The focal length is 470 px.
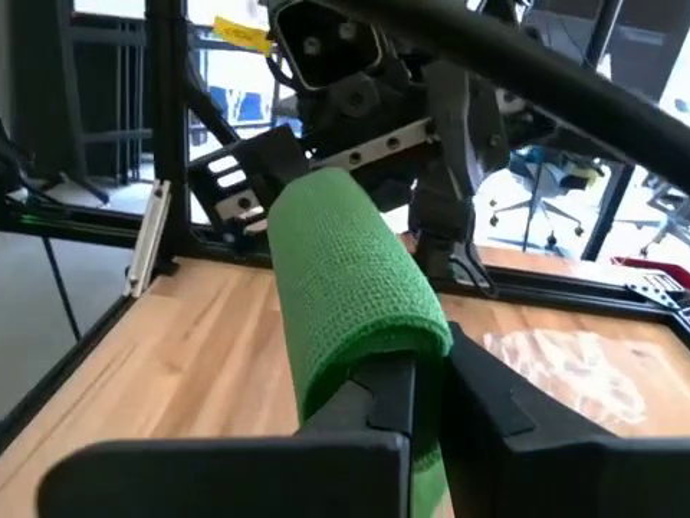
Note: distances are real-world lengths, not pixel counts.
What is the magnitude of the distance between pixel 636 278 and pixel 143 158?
2.74 m

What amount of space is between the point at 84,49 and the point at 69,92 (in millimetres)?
211

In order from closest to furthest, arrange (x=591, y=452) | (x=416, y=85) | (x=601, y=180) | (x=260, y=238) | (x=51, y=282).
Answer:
(x=591, y=452), (x=416, y=85), (x=260, y=238), (x=51, y=282), (x=601, y=180)

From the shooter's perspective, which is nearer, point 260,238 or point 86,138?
point 260,238

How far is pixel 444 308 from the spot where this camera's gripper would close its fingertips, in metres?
0.53

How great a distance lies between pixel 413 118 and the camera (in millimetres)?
224

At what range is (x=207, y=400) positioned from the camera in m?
0.43

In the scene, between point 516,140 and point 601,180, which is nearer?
point 516,140

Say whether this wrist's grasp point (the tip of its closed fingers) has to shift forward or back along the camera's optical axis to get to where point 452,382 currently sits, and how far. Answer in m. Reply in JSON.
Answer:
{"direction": "back", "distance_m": 0.028}

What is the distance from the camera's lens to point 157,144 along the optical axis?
581mm

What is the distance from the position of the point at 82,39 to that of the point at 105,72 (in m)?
0.18

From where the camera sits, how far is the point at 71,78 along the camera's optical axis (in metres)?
2.26

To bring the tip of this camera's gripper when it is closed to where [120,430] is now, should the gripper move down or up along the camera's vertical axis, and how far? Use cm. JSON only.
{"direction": "down", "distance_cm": 12.3}

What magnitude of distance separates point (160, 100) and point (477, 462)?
1.913 ft

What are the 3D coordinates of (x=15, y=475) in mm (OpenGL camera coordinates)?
(-237, -156, -352)

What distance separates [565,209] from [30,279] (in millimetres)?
2959

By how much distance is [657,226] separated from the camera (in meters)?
3.00

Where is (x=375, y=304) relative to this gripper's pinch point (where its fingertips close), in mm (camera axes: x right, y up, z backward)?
(-13, 10, 20)

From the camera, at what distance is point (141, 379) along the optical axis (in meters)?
0.45

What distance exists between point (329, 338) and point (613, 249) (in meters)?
3.13

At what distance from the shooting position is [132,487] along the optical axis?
3.7cm

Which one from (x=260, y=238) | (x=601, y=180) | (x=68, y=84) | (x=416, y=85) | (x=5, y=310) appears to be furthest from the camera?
(x=601, y=180)

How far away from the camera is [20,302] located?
5.591 feet

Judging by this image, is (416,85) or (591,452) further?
(416,85)

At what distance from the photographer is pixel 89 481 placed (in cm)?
3.7

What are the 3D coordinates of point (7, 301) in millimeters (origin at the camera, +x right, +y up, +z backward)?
(-1162, -147, -1695)

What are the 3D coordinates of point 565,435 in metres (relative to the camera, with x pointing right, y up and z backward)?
(0.028, -0.022, -0.056)
